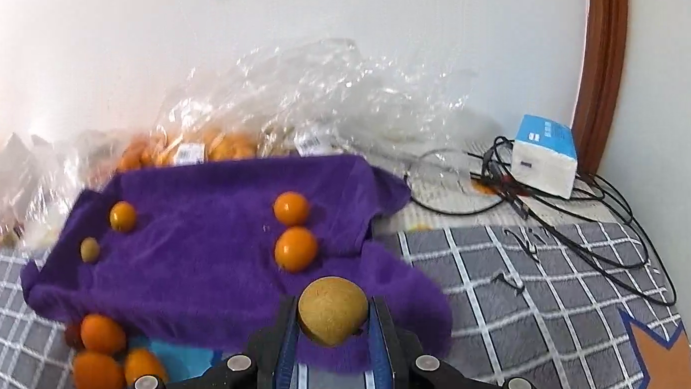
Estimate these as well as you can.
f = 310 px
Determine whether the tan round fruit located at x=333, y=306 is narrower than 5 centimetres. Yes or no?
Yes.
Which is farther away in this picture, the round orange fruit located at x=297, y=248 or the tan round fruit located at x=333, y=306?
The round orange fruit.
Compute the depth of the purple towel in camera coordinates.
24.3 centimetres.
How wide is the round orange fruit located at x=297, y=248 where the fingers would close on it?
3.6 centimetres.
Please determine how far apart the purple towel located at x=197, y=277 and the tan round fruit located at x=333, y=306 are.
17.9 centimetres.
